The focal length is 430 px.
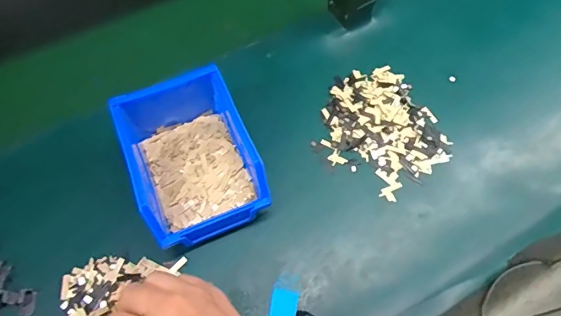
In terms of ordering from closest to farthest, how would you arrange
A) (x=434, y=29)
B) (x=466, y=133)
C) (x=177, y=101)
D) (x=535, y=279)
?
1. (x=177, y=101)
2. (x=466, y=133)
3. (x=434, y=29)
4. (x=535, y=279)

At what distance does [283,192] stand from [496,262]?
213 millimetres

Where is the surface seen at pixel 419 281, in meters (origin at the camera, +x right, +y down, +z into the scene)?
(0.128, 0.113, 0.393)

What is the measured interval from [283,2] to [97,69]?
25.9cm

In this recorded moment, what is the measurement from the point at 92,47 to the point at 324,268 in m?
0.408

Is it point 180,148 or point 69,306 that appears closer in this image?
point 69,306

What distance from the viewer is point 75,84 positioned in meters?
0.560

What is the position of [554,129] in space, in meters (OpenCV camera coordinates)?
(0.309, -0.032, 0.483)

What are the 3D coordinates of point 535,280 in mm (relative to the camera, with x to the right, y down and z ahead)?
(654, 313, 1095)

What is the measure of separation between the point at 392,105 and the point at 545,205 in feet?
0.603

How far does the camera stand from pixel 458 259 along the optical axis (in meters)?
0.404

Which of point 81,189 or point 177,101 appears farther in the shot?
point 81,189

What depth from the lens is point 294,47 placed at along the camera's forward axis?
51.7cm

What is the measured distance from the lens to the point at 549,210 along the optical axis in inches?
17.04

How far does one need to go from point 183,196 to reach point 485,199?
30.4cm

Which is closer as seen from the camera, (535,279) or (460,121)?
(460,121)

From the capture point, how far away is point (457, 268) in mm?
399

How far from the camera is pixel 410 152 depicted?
45.1 cm

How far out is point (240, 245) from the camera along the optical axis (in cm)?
41.0

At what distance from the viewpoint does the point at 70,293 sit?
38.4cm

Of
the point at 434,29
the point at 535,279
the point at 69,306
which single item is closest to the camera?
the point at 69,306

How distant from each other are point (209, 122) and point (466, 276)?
294mm

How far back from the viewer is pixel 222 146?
0.425 m
